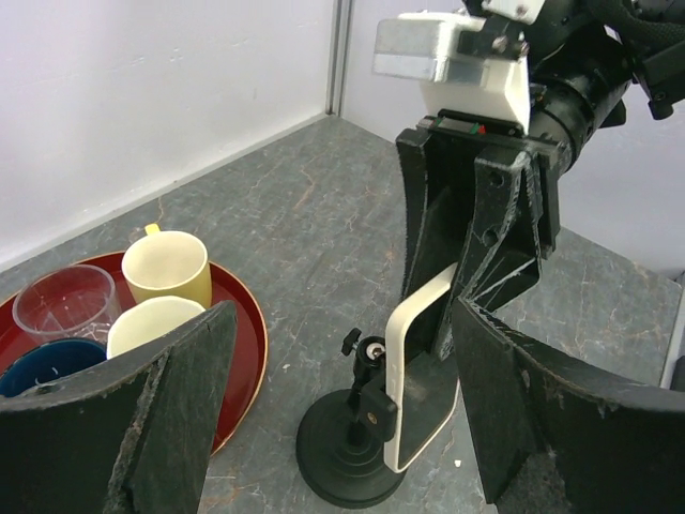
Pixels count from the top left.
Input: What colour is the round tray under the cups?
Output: Red
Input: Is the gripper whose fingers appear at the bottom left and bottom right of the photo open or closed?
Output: It is open
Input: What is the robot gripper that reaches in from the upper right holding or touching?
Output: It is at a flat, rounded object with a white edge, which is attached to a black stand.
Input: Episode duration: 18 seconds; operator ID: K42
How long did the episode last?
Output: The episode lasted 18 seconds.
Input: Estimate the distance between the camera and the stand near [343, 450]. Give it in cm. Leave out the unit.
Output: 38.9
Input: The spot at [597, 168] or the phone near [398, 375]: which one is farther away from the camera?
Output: spot at [597, 168]
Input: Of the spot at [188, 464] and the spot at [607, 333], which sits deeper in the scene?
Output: spot at [607, 333]
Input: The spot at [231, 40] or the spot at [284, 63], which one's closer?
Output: spot at [231, 40]
